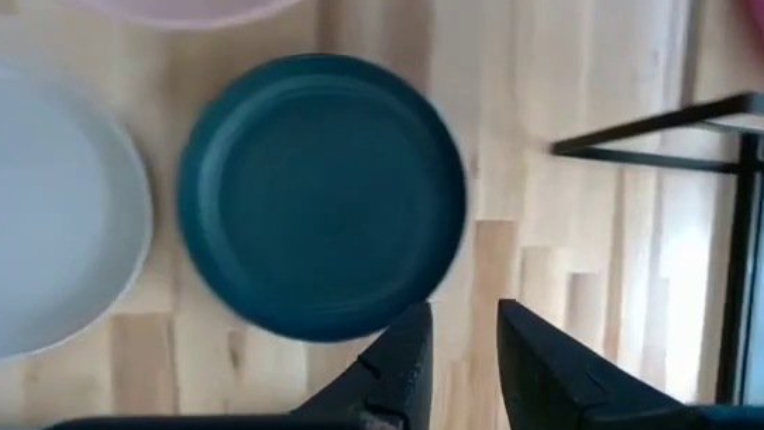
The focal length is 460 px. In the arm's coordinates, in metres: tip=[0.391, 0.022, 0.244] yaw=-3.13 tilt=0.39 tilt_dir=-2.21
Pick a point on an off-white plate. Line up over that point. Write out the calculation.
Off-white plate: pixel (55, 179)
Where the gripper would land: (358, 250)
Offset right in the picture ≈ -0.197 m
Offset up in the picture ≈ 0.048 m
Picture right, in the arm's axes = (cos(yaw), sin(yaw)) = (cos(-3.13), sin(-3.13)) = (-1.000, -0.012)
Picture up, in the arm's axes = (-sin(yaw), cos(yaw)) = (0.012, -1.000)
Move = offset right × picture right + offset up × picture up = -0.197 × (-1.000, -0.012) + 0.048 × (0.012, -1.000) = (0.198, -0.046) m
New position = tip + move = (0.391, 0.022) + (0.198, -0.046) = (0.589, -0.024) m
Length of the move = √(0.198² + (-0.046)²) = 0.203 m
Already lined up (within 0.02 m)? 0.203 ≥ 0.02, so no
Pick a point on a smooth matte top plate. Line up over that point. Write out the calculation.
Smooth matte top plate: pixel (322, 175)
Where the gripper would land: (358, 250)
Offset right in the picture ≈ -0.027 m
Offset up in the picture ≈ 0.055 m
Picture right, in the arm's axes = (cos(yaw), sin(yaw)) = (cos(-3.13), sin(-3.13)) = (-1.000, -0.012)
Picture up, in the arm's axes = (-sin(yaw), cos(yaw)) = (0.012, -1.000)
Move = offset right × picture right + offset up × picture up = -0.027 × (-1.000, -0.012) + 0.055 × (0.012, -1.000) = (0.028, -0.055) m
New position = tip + move = (0.391, 0.022) + (0.028, -0.055) = (0.419, -0.033) m
Length of the move = √(0.028² + (-0.055)²) = 0.062 m
Already lined up (within 0.02 m)? 0.062 ≥ 0.02, so no
